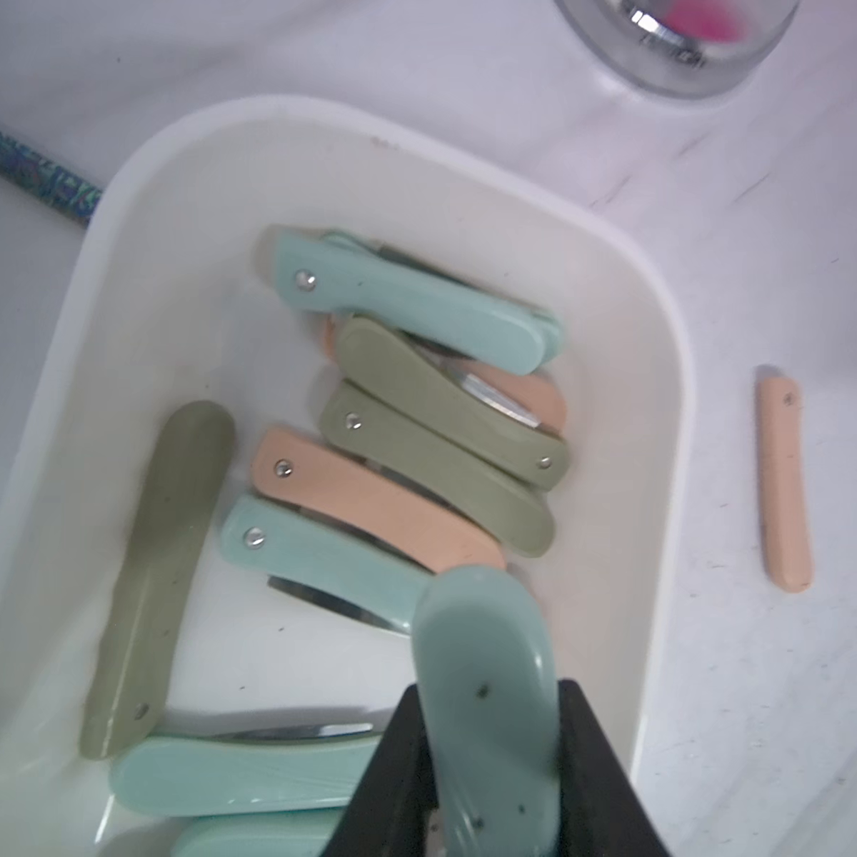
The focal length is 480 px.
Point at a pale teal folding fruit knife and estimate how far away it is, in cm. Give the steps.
Position in the image: (477, 646)
Endpoints: (424, 722), (559, 704)
Size in pixels = sqrt((559 - 424)**2 + (722 - 704)**2) = 136 px
Actual size ~ 2.0 cm
Distance from the camera = focal length * actual size / size in pixels = 480 * 2.0 / 136 = 7.1 cm
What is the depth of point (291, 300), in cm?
16.1
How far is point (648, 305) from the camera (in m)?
0.15
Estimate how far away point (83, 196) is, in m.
0.15
